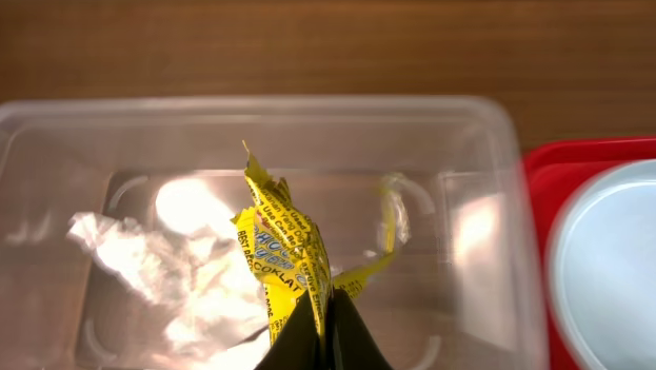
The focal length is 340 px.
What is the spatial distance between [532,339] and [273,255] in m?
0.13

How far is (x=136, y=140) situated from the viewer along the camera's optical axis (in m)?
0.24

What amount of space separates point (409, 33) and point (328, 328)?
0.31m

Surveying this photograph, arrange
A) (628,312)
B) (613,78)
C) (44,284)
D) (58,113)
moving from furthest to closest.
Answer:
(613,78) > (44,284) > (628,312) > (58,113)

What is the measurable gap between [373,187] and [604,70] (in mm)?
228

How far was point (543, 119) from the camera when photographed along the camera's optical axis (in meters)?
0.29

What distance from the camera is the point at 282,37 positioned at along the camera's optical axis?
32.6 centimetres

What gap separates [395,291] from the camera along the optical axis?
25.7 centimetres

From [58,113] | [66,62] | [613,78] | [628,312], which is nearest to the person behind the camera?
[58,113]

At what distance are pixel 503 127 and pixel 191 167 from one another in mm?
235

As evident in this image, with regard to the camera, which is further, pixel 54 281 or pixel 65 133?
pixel 54 281

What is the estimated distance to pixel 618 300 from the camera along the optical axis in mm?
240

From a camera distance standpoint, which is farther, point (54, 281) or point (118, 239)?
point (54, 281)

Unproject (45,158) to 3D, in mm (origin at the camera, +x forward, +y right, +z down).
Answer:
(240, -200, -19)

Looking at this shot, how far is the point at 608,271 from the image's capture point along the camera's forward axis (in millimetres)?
245

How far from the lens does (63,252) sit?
271 mm

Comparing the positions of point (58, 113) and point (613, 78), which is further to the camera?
point (613, 78)

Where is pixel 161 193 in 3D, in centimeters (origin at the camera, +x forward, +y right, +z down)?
(29.0, -14.2, 0.7)

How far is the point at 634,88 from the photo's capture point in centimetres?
28.7

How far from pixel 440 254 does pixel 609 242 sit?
123mm

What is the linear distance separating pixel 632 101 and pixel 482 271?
222mm

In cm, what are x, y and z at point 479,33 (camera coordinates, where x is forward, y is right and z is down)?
(31.2, 14.0, -14.0)

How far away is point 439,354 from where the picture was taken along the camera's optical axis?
242 millimetres
